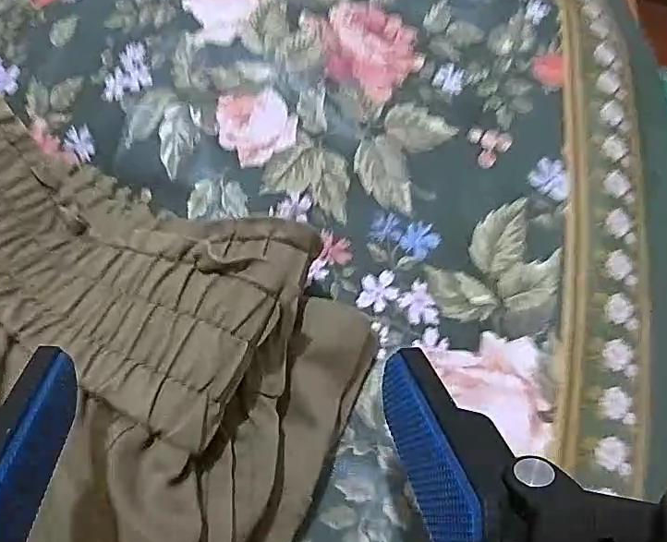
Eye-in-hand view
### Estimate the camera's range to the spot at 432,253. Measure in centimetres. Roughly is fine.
About 21 centimetres

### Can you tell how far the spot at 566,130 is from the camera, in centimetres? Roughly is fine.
About 24 centimetres

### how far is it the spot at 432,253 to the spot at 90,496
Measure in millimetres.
About 144 millimetres

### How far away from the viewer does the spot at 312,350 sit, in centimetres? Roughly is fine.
About 17 centimetres

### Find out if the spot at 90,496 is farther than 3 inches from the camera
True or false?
True

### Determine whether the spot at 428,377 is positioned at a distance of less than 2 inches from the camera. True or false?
False

